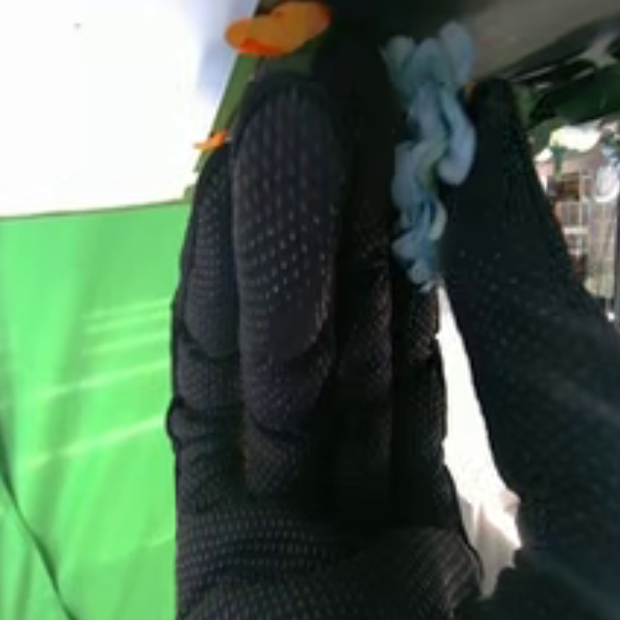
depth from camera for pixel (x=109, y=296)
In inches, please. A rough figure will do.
42 in
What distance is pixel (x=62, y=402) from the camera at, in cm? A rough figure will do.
103 cm
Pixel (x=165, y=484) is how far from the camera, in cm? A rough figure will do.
115 cm
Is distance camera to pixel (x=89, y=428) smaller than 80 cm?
no
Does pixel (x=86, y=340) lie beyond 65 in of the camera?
no
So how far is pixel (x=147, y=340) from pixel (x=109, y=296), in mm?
136 mm
